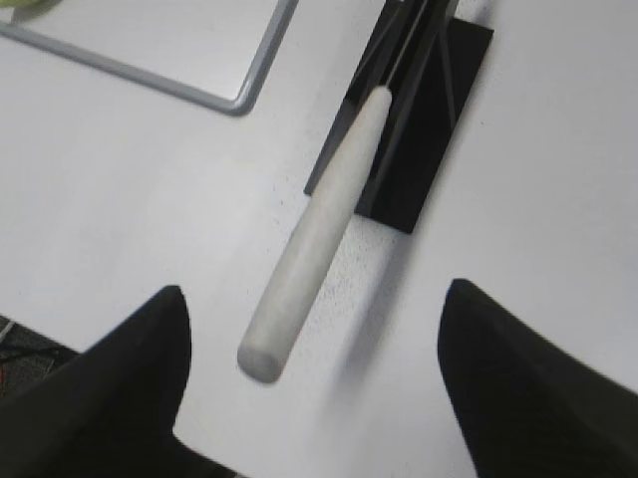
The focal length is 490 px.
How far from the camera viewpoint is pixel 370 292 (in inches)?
12.77

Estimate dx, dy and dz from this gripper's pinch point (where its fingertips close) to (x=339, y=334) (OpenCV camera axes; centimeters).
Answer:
(1.3, 5.0, 20.1)

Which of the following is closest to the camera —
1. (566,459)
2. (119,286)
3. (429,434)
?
(566,459)

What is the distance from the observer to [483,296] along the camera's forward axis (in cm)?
10.9

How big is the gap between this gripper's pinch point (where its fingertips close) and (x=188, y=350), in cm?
3.2

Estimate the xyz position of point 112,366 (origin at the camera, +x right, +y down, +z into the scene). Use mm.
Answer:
(-35, 24, 82)

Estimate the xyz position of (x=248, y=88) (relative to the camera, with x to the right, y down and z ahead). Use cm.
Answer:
(-5.1, -9.3, 34.5)

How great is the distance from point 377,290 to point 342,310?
0.087 feet

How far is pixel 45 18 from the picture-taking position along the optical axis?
14.52 inches

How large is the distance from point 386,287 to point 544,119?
0.156 meters

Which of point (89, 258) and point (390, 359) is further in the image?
point (89, 258)

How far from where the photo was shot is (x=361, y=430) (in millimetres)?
312

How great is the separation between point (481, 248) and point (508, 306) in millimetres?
40

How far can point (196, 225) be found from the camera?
1.117 ft

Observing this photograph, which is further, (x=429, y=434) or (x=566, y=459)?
(x=429, y=434)

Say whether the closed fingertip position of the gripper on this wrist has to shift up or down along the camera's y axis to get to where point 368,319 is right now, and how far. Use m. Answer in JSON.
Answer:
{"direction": "down", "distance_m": 0.040}

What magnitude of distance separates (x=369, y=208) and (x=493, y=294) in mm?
98

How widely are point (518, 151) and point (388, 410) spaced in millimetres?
191

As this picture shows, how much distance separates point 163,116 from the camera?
1.161ft

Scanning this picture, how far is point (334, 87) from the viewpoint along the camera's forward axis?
1.140 feet

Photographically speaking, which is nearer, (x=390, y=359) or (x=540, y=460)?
(x=540, y=460)

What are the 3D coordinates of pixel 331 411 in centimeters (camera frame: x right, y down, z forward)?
(0.7, 12.3, 31.5)

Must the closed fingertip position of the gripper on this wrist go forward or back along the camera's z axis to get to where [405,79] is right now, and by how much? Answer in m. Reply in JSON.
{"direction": "forward", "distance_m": 0.092}

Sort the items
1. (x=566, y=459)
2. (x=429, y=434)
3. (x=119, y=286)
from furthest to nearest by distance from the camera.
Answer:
1. (x=119, y=286)
2. (x=429, y=434)
3. (x=566, y=459)

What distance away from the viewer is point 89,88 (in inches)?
14.23

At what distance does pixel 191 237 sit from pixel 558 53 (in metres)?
0.282

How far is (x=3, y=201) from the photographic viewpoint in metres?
0.354
